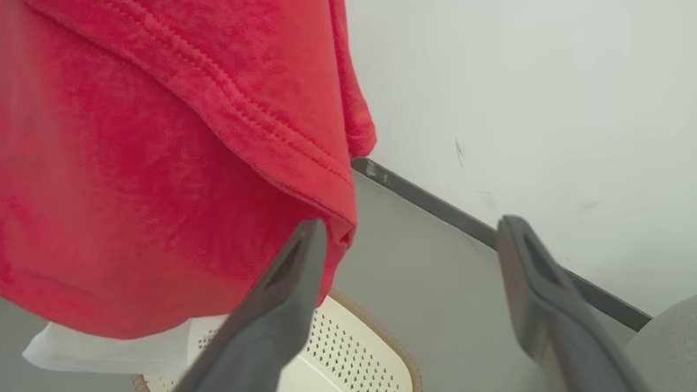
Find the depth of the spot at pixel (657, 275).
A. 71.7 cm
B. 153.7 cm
A. 71.7 cm
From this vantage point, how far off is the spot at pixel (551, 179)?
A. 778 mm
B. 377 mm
A. 778 mm
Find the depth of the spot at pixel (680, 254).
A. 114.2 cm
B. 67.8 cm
B. 67.8 cm
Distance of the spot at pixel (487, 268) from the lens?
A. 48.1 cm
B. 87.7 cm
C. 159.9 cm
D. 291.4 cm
B. 87.7 cm
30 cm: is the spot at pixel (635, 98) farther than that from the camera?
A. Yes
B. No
A. Yes
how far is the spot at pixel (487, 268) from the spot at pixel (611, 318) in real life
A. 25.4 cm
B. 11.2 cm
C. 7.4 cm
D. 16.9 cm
A. 25.4 cm
